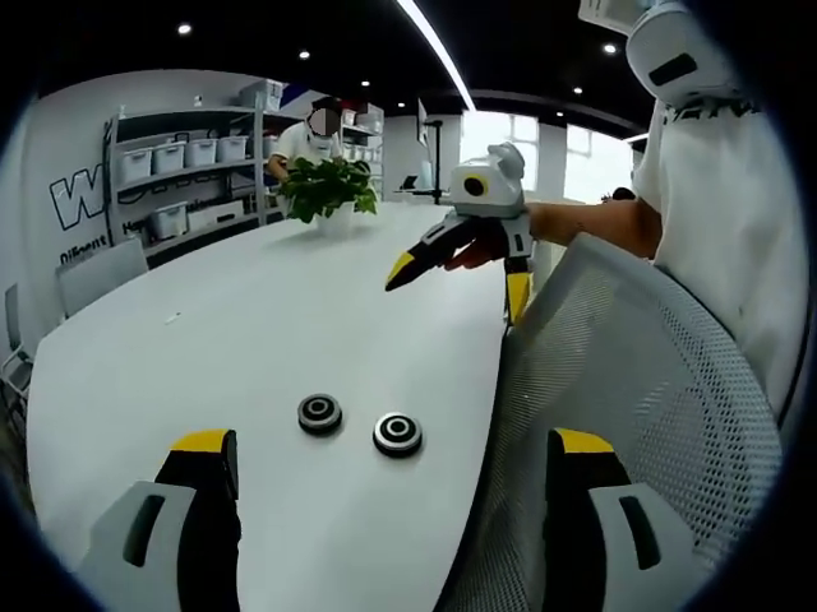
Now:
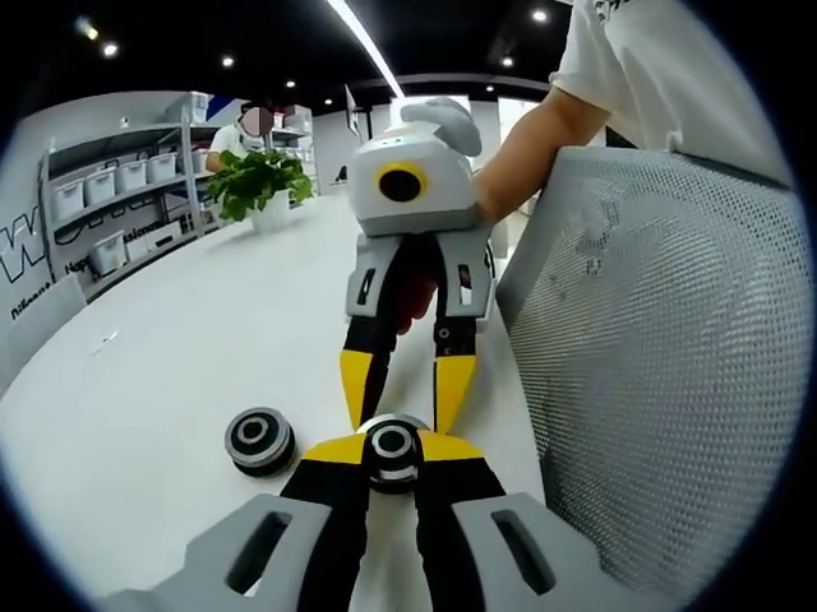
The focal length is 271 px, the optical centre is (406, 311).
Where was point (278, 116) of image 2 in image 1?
[350, 113]
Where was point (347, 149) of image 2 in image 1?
[415, 159]
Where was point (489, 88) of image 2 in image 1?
[559, 113]
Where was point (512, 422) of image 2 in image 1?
[477, 435]
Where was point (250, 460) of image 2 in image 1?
[313, 424]
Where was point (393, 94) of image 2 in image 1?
[465, 107]
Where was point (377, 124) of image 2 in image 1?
[445, 137]
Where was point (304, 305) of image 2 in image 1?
[359, 322]
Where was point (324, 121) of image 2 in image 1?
[395, 125]
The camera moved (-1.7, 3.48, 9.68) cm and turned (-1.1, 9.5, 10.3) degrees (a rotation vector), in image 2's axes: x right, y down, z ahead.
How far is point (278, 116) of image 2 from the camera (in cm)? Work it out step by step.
Same point in image 1: (350, 113)
Lens distortion: too large to triangulate
Depth by eye ~ 282.7 cm
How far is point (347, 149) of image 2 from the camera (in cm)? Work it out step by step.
Same point in image 1: (415, 159)
Lens distortion: too large to triangulate
Depth by eye ~ 476.7 cm
